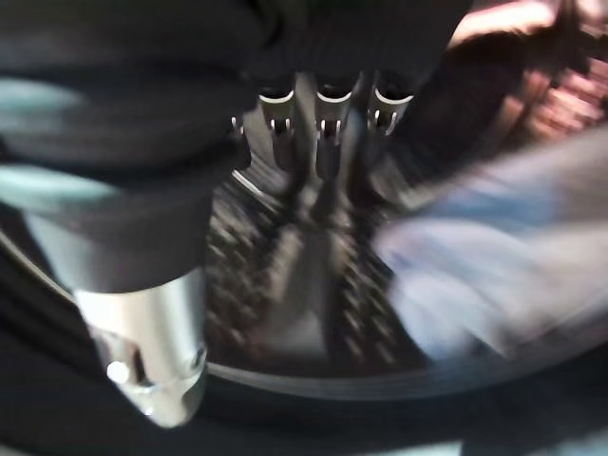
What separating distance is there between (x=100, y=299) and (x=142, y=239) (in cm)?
2.0

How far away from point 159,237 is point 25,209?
0.83 inches

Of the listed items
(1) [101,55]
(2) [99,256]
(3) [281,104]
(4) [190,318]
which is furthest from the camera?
(3) [281,104]

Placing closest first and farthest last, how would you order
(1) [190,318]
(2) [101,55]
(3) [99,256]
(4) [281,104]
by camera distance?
(2) [101,55]
(3) [99,256]
(1) [190,318]
(4) [281,104]

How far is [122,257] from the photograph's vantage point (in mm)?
61

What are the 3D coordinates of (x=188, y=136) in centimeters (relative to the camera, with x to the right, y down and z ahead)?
(-1.8, -1.9, 5.3)

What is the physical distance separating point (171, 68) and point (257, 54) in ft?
0.079

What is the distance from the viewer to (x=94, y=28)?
0.037 metres

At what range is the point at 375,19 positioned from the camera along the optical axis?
6.2cm

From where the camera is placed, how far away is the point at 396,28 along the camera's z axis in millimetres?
65

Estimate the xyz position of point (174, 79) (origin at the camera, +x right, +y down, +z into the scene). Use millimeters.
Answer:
(-17, -24, 45)

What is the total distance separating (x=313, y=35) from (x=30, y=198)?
0.197 ft

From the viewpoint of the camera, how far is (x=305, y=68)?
7.0cm

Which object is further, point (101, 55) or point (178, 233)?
point (178, 233)

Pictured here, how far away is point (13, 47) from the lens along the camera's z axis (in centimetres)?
3.7

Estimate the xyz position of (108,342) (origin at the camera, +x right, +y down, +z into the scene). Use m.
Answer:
(-0.045, 0.025, 0.075)

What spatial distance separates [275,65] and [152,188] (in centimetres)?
4.0

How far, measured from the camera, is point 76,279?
0.206ft

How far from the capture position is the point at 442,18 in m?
0.065

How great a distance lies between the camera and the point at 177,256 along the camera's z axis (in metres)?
0.067

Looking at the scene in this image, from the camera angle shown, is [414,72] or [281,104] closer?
[414,72]

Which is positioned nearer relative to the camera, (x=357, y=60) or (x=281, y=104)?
(x=357, y=60)
